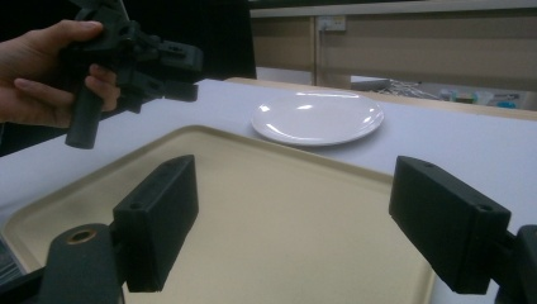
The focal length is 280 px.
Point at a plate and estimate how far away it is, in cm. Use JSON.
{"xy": [315, 117], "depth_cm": 44.6}
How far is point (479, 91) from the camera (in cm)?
122.8
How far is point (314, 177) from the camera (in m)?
0.308
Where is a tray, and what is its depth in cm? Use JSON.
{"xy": [296, 240], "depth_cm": 23.8}
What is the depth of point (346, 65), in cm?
156.6
